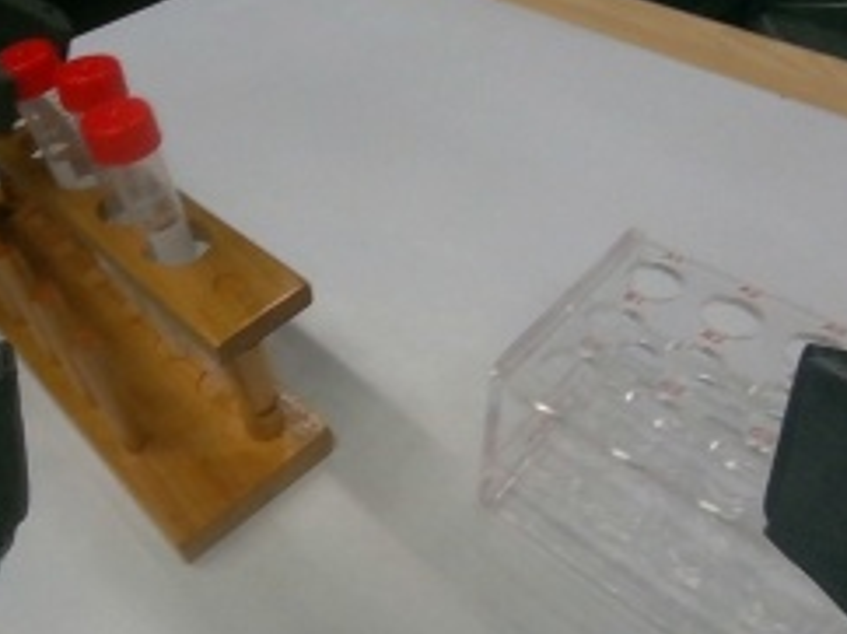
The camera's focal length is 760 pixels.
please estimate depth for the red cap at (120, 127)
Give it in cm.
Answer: 20.6
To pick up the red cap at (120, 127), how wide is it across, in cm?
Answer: 1.9
